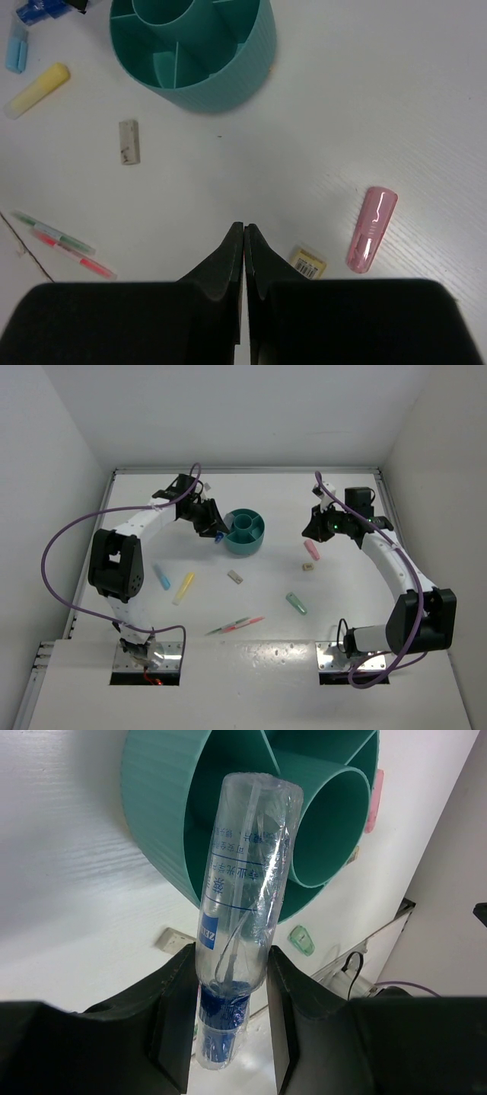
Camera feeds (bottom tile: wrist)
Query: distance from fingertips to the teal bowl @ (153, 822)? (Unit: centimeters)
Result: 7.2 centimeters
